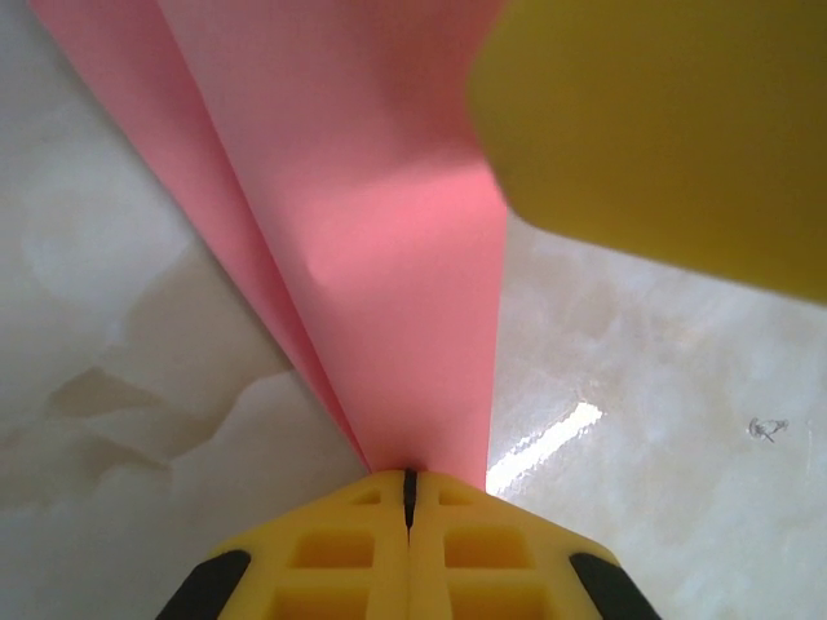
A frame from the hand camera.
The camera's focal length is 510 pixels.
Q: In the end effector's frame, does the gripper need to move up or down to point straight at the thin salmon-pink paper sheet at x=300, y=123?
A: Up.
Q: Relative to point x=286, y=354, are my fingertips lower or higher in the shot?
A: Lower.
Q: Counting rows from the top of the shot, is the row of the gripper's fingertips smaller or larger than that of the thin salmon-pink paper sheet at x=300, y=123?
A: Larger.
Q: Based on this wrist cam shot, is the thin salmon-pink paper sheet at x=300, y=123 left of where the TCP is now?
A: Yes.
